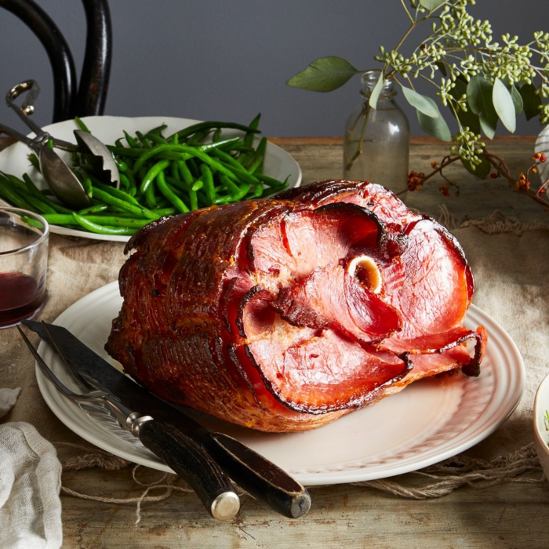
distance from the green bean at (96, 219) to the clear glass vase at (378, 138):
29.9cm.
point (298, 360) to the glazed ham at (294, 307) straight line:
3.7cm.
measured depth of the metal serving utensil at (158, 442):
71.5cm.
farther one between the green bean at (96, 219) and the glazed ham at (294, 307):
The green bean.
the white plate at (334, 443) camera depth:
77.3cm.
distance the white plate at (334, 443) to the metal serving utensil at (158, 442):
12.8cm.
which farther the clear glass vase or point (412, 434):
The clear glass vase.
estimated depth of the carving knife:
71.6cm.
